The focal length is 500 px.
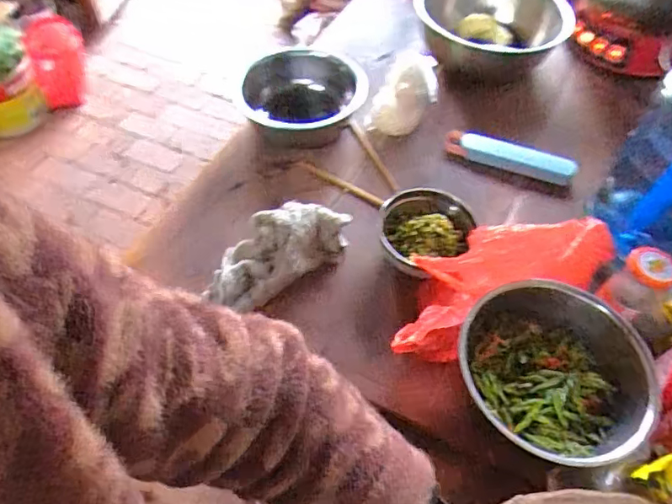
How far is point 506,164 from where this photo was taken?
0.86 meters

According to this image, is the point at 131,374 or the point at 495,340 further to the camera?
the point at 495,340

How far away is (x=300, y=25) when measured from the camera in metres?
1.95

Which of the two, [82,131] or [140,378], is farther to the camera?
[82,131]

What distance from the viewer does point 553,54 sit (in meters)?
0.96

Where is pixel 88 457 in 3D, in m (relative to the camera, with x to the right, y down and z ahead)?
(-0.089, 0.074, 0.181)

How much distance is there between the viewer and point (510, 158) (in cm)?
84.9

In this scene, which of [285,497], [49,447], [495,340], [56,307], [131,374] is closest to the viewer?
[49,447]

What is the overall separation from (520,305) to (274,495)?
0.44 metres

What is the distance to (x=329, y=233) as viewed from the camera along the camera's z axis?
713 millimetres

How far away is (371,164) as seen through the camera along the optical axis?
0.91 meters

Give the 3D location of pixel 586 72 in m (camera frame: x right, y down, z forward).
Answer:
(0.514, -0.369, 1.034)

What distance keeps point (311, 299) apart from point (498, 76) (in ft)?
2.04

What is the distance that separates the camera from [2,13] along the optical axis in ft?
5.65

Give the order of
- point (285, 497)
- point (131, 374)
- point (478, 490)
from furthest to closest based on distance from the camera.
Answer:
point (478, 490) > point (285, 497) > point (131, 374)

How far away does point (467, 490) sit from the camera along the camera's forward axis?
0.58 m

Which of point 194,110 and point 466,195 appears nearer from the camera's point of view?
point 466,195

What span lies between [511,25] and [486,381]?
2.573 ft

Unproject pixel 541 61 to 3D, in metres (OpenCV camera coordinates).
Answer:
(0.395, -0.366, 0.973)

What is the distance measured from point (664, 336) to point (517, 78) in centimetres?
57.2

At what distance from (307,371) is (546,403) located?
1.267 ft

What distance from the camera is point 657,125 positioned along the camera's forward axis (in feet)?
2.15

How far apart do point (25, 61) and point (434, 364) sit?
172.5 cm
